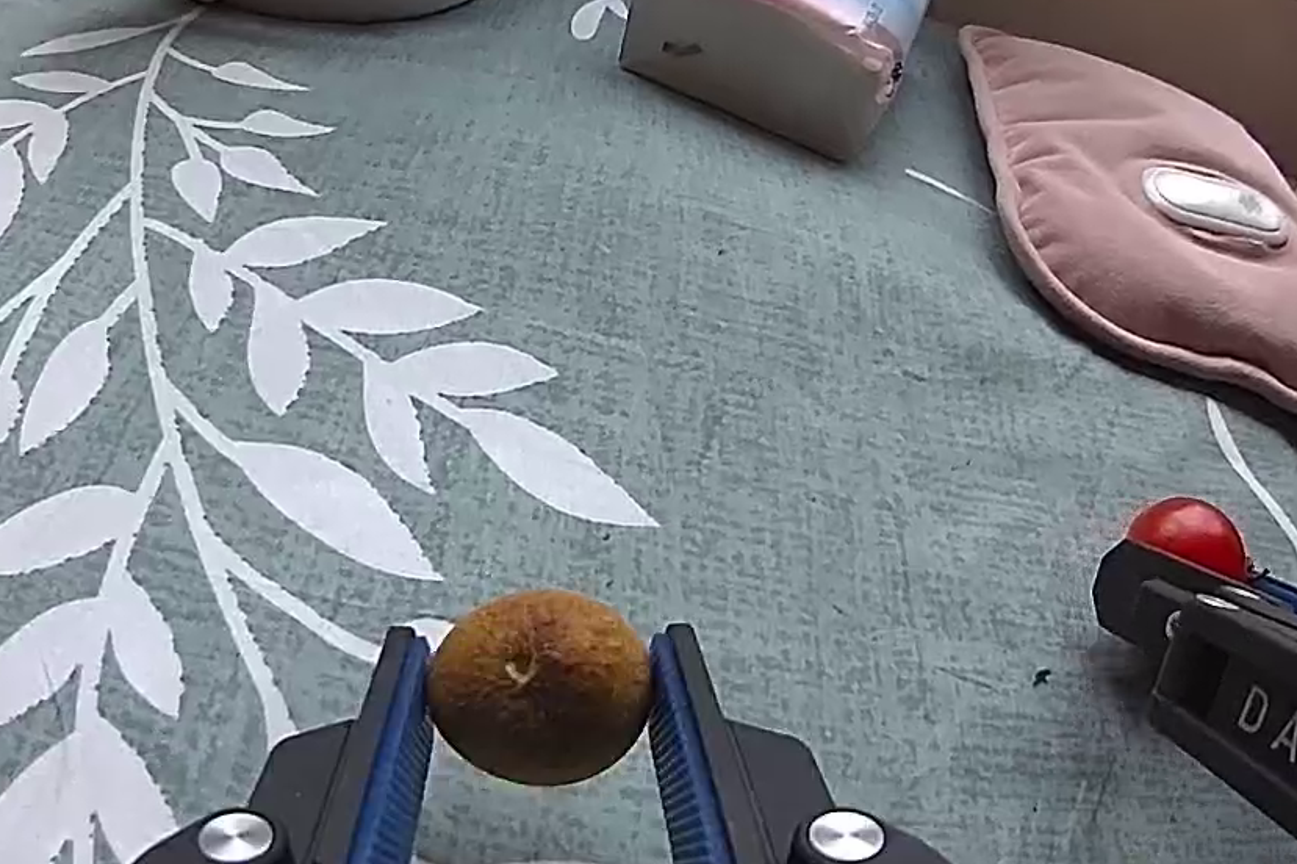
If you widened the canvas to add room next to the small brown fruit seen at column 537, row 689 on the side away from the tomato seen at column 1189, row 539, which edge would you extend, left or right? left
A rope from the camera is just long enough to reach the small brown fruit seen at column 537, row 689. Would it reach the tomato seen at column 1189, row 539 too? no
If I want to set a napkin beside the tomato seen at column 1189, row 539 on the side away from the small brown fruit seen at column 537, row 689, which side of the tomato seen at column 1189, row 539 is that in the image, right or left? right
